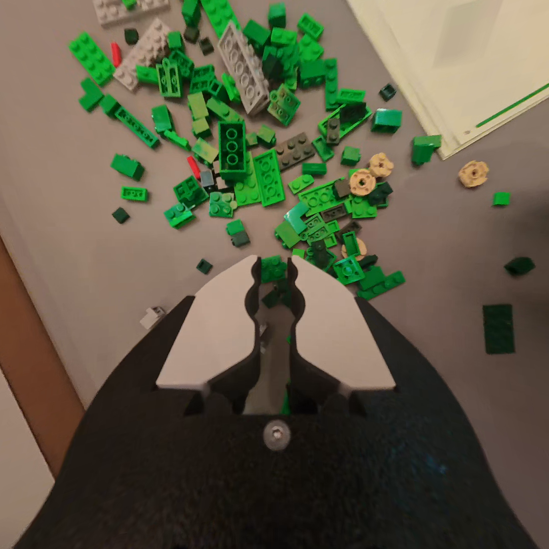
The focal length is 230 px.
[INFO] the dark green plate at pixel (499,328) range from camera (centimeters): 15.1
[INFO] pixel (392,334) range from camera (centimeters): 7.9
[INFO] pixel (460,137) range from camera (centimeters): 15.0
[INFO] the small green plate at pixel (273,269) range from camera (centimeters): 15.3
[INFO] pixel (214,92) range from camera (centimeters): 14.5
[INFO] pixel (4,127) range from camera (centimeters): 15.8
